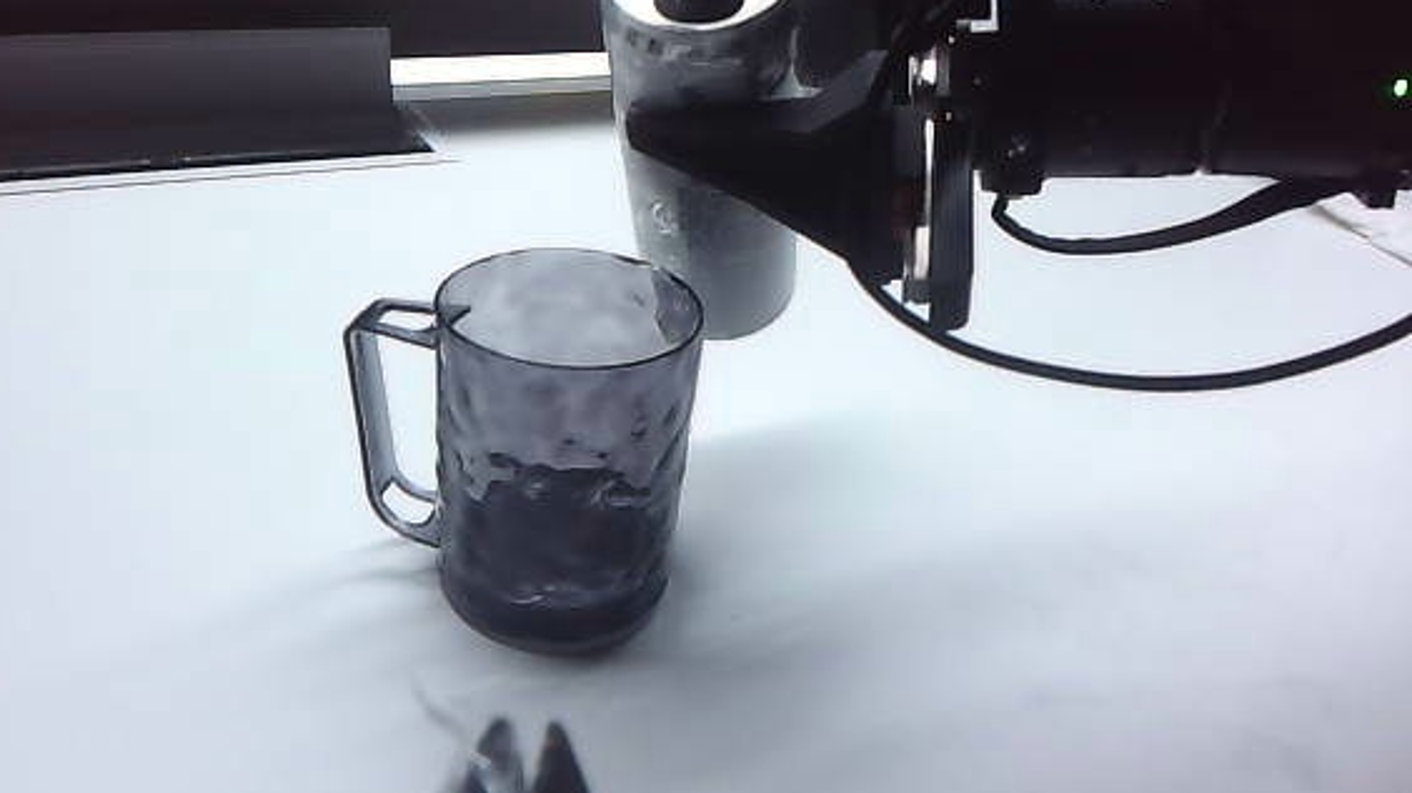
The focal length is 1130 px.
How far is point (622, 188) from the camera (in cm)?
67.4
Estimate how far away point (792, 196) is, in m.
0.303
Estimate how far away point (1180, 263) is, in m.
0.640
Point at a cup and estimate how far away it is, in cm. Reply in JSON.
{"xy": [554, 446], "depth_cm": 30.0}
